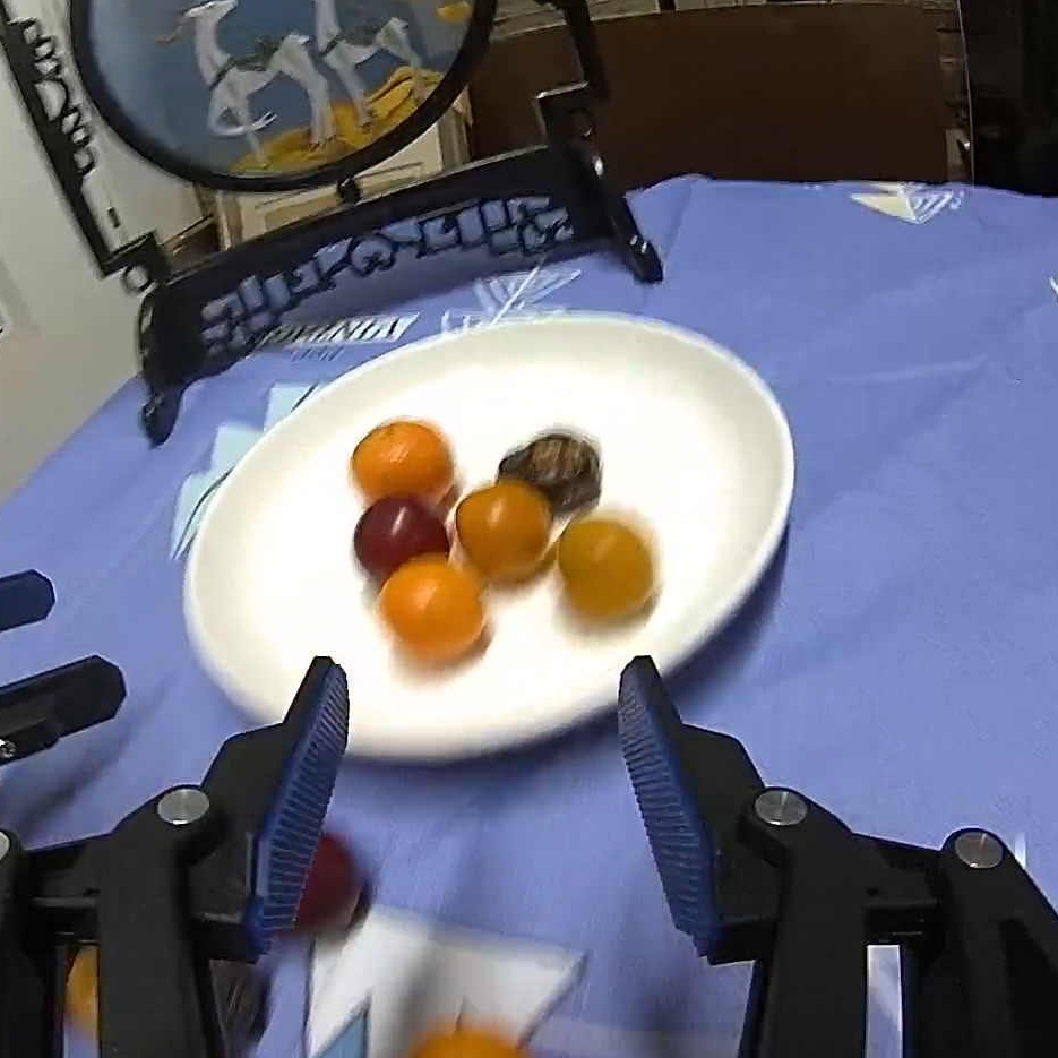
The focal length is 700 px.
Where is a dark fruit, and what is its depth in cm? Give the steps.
Position in the image: (396, 531)
Endpoints: (354, 549), (439, 519)
Apparent size = √((439 - 354)² + (549 - 519)²) = 90 px
Real size ≈ 3.4 cm
Distance from the camera = focal length · real size / apparent size = 700 · 3.4 / 90 = 26.4 cm
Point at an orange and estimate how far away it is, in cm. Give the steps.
Position in the image: (433, 613)
Endpoints: (406, 562), (465, 651)
Apparent size = √((465 - 406)² + (651 - 562)²) = 107 px
Real size ≈ 3.7 cm
Distance from the camera = focal length · real size / apparent size = 700 · 3.7 / 107 = 24.2 cm
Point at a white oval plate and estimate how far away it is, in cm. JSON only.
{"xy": [697, 455], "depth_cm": 28.9}
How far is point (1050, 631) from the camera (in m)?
0.183
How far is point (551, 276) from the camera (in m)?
0.507
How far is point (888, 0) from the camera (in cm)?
72.8
